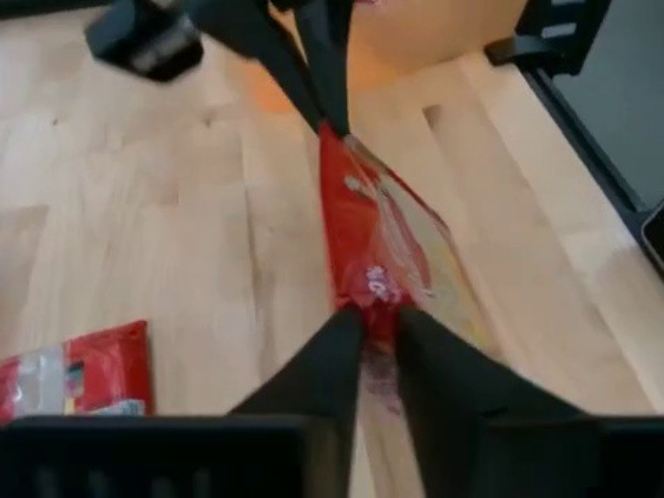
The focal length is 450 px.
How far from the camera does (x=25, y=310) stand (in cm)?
26.8

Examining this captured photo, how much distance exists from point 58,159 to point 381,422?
0.307m

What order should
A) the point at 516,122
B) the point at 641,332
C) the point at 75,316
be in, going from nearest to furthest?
the point at 641,332
the point at 75,316
the point at 516,122

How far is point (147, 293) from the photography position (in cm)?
26.9

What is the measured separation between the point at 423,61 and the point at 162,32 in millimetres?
225

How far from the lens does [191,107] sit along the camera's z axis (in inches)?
14.56

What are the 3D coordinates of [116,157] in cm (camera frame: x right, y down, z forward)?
(-16.3, -7.0, 34.1)

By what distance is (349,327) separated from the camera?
0.297ft

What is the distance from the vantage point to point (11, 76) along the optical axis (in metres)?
0.417

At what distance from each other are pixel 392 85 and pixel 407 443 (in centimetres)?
27.6

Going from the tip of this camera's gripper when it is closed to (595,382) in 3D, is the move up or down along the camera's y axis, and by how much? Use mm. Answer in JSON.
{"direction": "down", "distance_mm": 46}

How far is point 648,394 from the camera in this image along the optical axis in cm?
21.4

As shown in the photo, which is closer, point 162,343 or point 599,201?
point 162,343

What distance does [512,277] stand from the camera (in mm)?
257

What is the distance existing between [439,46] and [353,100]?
8.3 centimetres

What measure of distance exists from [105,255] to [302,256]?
0.418ft

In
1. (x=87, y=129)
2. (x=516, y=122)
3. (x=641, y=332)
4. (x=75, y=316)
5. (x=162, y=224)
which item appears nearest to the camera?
(x=641, y=332)

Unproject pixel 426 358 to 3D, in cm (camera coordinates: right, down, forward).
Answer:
(1.6, 1.9, 7.6)

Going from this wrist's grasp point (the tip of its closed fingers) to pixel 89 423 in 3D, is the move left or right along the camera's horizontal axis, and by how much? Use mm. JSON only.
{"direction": "left", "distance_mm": 31}

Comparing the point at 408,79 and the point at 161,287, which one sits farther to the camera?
the point at 408,79

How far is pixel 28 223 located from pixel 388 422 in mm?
274

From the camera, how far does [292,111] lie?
1.169ft

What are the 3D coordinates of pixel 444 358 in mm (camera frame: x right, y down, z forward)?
(19, 18, 75)

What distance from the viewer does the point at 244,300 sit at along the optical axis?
26.1cm

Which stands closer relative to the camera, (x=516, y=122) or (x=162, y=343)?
(x=162, y=343)

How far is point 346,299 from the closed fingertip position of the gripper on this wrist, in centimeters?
1.3

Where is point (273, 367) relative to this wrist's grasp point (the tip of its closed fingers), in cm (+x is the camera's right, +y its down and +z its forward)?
(-4.2, 4.2, 12.7)
